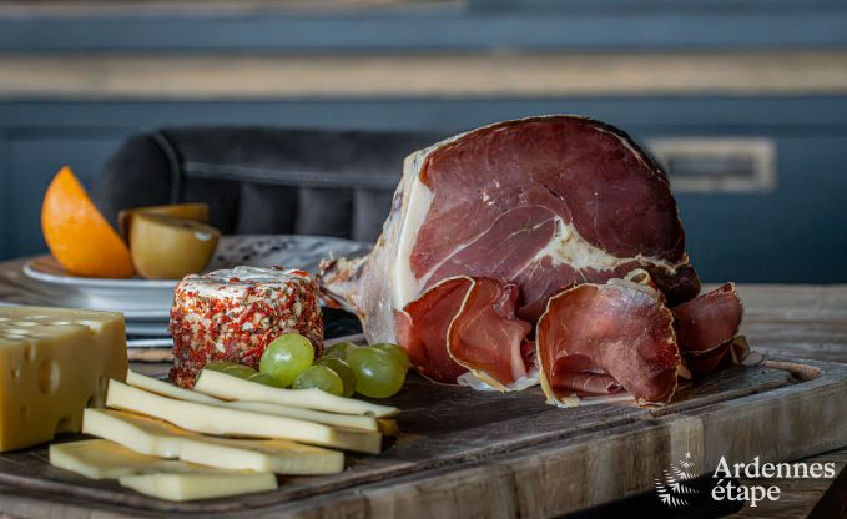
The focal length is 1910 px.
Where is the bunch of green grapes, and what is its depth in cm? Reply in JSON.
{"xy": [328, 368], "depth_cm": 99.1}
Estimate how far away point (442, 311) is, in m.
1.07
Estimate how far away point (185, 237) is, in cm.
132.3
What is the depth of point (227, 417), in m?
0.91
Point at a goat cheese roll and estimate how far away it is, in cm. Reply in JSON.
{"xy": [240, 316], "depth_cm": 104.2}
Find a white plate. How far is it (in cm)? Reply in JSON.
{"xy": [161, 292], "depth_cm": 122.9}
